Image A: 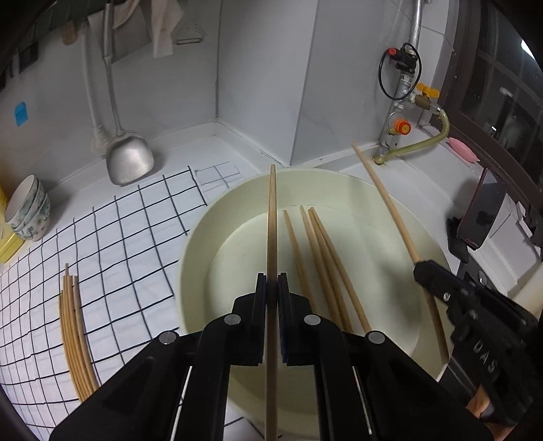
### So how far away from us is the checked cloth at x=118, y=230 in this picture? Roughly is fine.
0.25 metres

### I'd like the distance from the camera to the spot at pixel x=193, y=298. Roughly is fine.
0.16 metres

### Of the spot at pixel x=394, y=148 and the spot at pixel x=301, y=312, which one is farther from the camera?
the spot at pixel x=394, y=148

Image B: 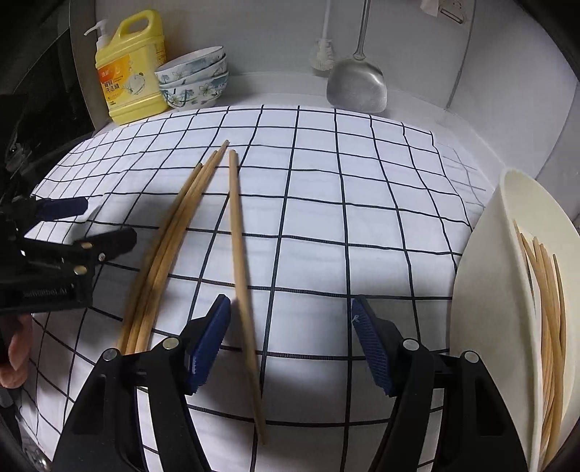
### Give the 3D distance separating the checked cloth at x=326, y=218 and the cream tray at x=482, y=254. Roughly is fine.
0.11 metres

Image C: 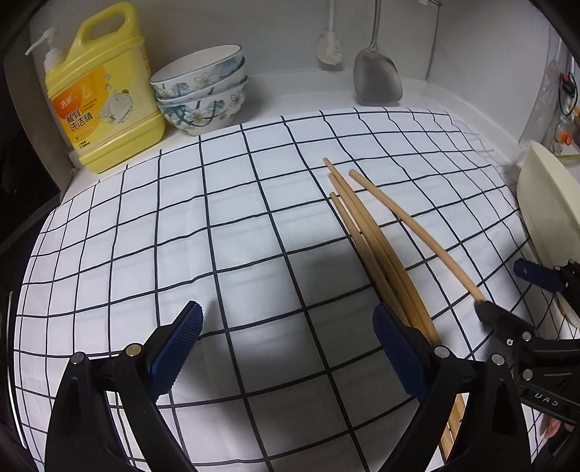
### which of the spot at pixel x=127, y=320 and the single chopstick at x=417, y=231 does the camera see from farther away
the single chopstick at x=417, y=231

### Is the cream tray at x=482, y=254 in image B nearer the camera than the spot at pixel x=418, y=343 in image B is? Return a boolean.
false

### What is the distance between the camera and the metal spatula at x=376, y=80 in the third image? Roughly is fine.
0.26 metres

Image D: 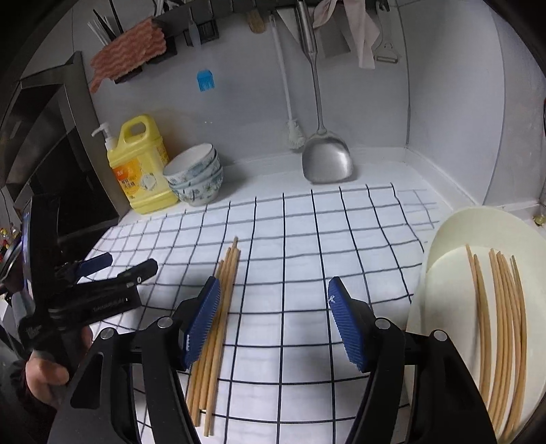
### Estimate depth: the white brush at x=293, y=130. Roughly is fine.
0.39 metres

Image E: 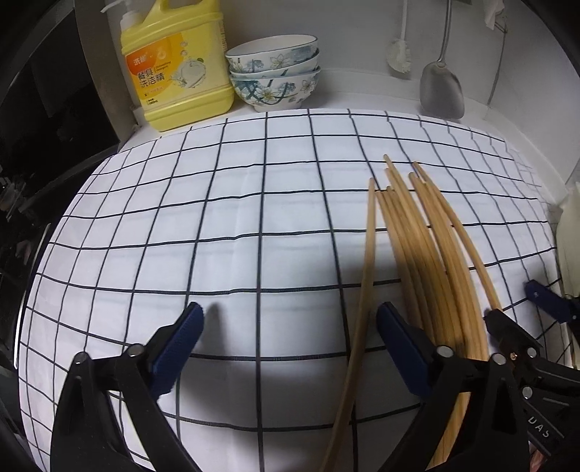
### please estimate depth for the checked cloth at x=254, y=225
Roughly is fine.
0.15 metres

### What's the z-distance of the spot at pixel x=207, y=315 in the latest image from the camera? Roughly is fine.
0.12 metres

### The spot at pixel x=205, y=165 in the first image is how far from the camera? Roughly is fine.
0.38 metres

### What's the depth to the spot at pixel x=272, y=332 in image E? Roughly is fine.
0.11 metres

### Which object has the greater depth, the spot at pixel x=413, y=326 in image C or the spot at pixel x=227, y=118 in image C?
the spot at pixel x=227, y=118 in image C

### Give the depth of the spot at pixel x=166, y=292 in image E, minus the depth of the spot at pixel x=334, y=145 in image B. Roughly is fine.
-0.10 metres

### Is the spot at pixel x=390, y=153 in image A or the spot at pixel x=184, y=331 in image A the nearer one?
the spot at pixel x=184, y=331 in image A

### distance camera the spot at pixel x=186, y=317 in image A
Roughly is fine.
0.13 metres

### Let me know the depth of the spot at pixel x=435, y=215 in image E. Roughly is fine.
0.15 metres

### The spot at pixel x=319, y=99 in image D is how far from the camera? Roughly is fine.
0.30 metres

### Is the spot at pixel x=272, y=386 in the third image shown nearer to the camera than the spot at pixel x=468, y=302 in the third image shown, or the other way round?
the spot at pixel x=272, y=386 in the third image shown

